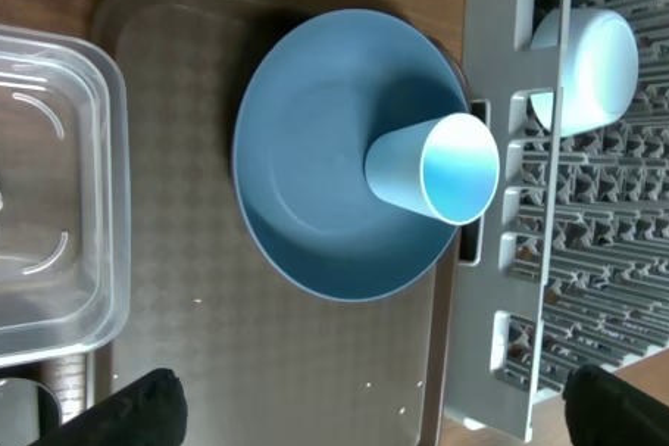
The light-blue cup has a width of 9.7 centimeters.
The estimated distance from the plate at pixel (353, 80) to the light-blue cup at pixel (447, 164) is 9.8 centimeters.
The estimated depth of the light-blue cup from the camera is 36.6 centimeters.
